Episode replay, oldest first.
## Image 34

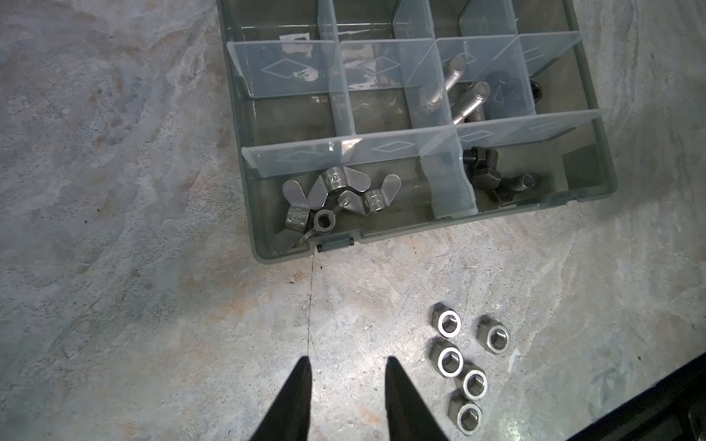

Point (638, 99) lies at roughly 29 centimetres from the camera.
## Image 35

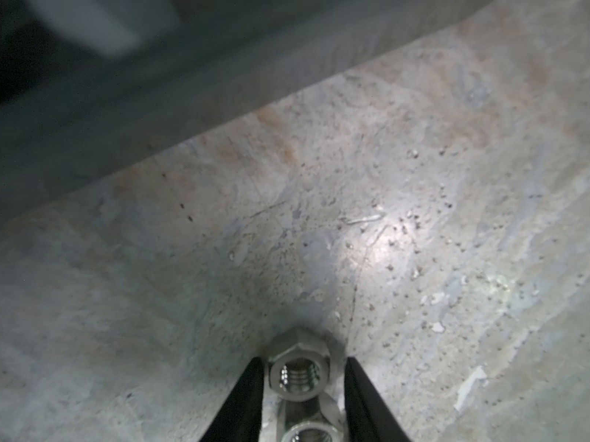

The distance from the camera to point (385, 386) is 10 centimetres.
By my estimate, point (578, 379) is 11 centimetres from the camera.
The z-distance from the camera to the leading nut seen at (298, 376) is 9 centimetres.
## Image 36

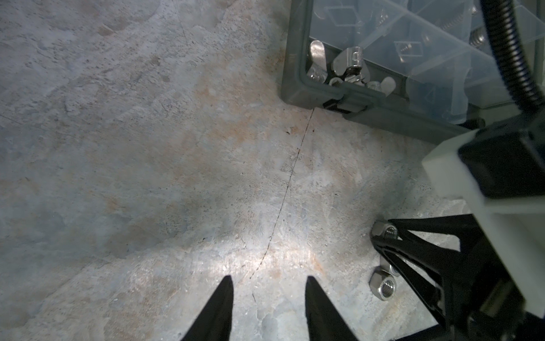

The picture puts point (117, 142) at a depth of 14 centimetres.
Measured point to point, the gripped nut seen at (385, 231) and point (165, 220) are 21 centimetres apart.
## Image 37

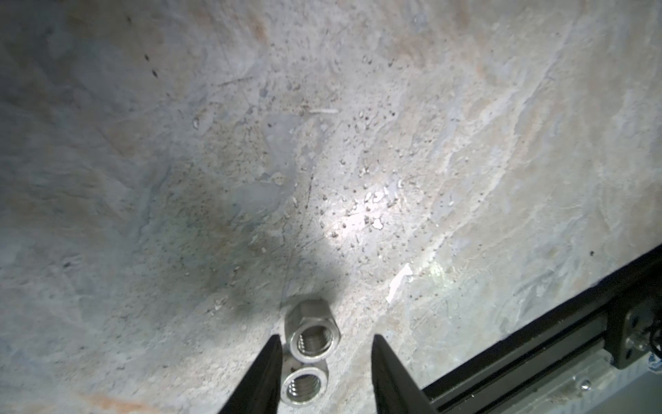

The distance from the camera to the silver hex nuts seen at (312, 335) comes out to 11 centimetres.
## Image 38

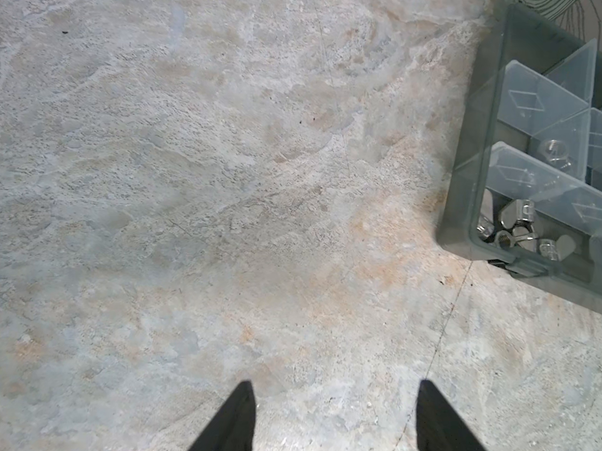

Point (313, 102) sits 25 centimetres from the camera.
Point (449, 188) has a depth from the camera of 25 centimetres.
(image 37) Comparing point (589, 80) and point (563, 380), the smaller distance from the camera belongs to point (589, 80).
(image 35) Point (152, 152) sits 8 centimetres from the camera.
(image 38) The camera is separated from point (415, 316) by 24 centimetres.
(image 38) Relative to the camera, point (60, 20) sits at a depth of 23 centimetres.
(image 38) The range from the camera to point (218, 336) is 21 centimetres.
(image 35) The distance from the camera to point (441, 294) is 9 centimetres.
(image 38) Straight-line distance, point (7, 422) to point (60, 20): 23 centimetres.
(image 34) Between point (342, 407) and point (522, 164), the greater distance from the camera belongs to point (522, 164).
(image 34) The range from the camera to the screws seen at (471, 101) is 20 centimetres.
